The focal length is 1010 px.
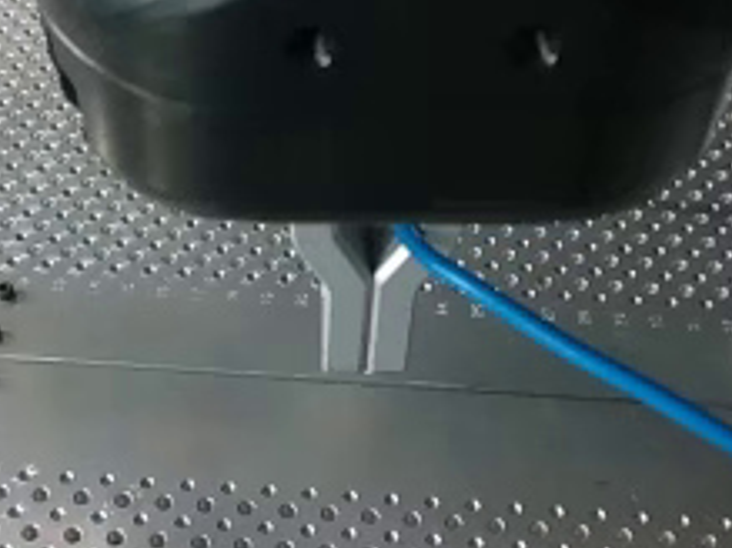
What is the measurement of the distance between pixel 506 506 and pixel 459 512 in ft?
0.077

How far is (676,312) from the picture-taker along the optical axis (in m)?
0.592

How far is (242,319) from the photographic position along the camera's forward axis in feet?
1.846

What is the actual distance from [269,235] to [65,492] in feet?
0.659

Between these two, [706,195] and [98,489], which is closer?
[98,489]

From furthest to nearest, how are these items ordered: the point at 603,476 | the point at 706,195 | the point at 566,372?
1. the point at 706,195
2. the point at 566,372
3. the point at 603,476

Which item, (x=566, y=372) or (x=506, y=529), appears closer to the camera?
(x=506, y=529)

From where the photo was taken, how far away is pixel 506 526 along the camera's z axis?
1.613ft

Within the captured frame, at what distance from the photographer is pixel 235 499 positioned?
0.488 m

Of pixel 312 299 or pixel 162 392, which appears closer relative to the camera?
pixel 162 392

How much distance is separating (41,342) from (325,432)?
0.536 ft

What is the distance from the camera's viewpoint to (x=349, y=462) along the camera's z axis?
0.507 metres

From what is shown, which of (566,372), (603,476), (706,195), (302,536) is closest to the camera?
(302,536)

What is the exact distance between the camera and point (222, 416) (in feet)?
1.702

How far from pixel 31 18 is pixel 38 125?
12.1 centimetres

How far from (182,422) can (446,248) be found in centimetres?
19.6

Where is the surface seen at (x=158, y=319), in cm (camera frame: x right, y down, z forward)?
(-11.5, 2.5, 55.8)

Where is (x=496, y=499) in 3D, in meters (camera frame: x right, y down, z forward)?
(0.063, 0.110, 0.501)

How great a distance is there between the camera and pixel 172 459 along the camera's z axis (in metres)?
0.499

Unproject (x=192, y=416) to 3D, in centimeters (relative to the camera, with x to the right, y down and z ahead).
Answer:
(-9.0, 7.3, 51.7)

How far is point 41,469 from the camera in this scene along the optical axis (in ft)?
1.606

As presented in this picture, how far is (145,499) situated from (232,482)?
0.140ft

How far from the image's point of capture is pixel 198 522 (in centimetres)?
47.8
